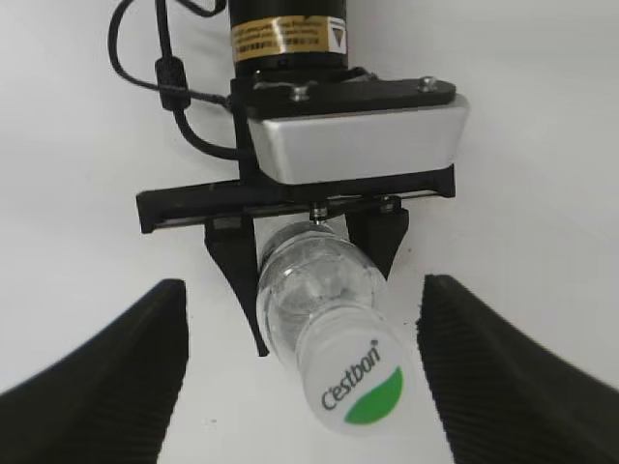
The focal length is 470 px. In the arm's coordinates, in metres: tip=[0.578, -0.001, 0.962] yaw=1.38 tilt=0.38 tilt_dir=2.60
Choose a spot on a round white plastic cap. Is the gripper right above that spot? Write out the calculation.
Round white plastic cap: at (354, 379)
Spot straight below the gripper: (278, 261)
Error right in the picture: about 0.013 m
Error up in the picture: about -0.019 m
Picture right, in the arm's axes = (cos(yaw), sin(yaw)) = (cos(1.38), sin(1.38)) = (0.190, 0.982)
Picture up, in the arm's axes = (-sin(yaw), cos(yaw)) = (-0.982, 0.190)
Move = error right * picture right + error up * picture up = 0.013 * (0.190, 0.982) + (-0.019) * (-0.982, 0.190) = (0.021, 0.009) m
Goal = tip + move = (0.578, -0.001) + (0.021, 0.009) = (0.599, 0.008) m
Length of the move = sqrt(0.021^2 + 0.009^2) = 0.023 m
Lined up (within 0.02 m)? 0.023 >= 0.02, so no
